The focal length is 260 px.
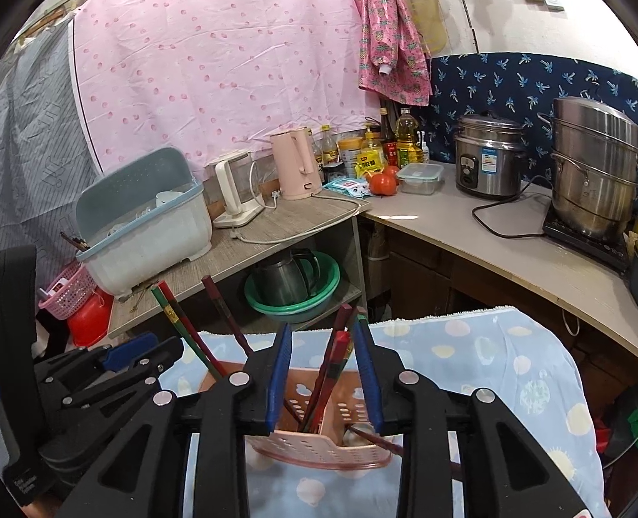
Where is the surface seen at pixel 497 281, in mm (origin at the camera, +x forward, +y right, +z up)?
(520, 435, -52)

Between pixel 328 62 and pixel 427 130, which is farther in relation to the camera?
pixel 427 130

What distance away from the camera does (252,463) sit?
25.7 cm

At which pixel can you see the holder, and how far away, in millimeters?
(321,440), 168 millimeters

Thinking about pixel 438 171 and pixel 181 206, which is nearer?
pixel 181 206

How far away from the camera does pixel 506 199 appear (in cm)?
66.2

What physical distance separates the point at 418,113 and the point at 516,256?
936 mm

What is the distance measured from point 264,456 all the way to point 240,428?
302mm

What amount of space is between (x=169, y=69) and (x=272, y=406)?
0.958 metres

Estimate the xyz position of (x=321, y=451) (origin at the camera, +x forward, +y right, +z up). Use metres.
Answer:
(0.195, 0.002, -0.181)

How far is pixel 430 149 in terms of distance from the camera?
114.4 cm

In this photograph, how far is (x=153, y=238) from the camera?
1.812ft

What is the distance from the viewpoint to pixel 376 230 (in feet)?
2.965

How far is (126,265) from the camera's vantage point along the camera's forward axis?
0.531 m

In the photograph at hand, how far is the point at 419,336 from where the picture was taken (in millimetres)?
382

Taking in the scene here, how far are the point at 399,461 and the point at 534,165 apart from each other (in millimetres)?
1081

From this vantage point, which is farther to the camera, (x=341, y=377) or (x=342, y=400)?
(x=342, y=400)

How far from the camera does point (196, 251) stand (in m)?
0.656
